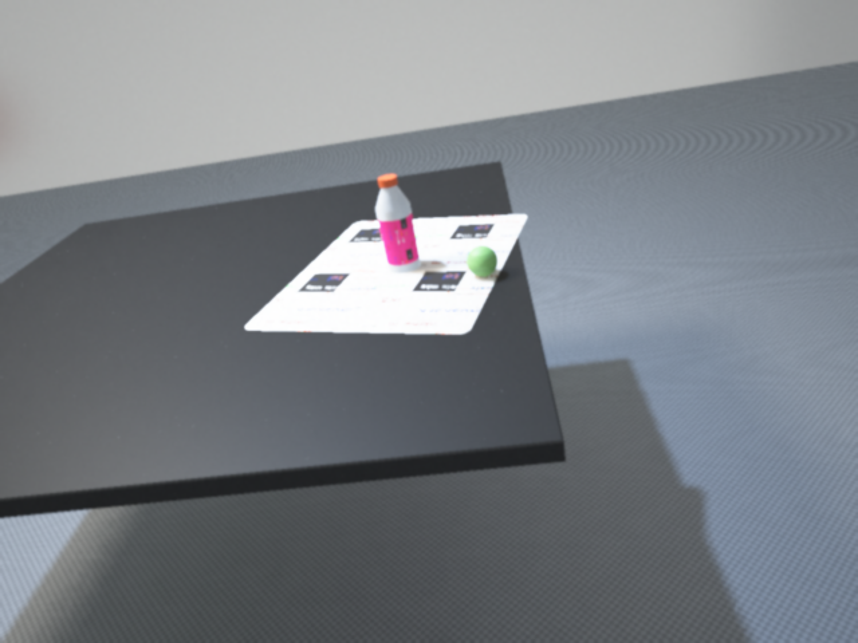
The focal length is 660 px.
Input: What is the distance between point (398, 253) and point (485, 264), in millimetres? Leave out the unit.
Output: 159
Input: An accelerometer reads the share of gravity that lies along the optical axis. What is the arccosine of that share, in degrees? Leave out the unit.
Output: 62
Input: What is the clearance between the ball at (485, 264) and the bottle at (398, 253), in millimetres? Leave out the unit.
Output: 102
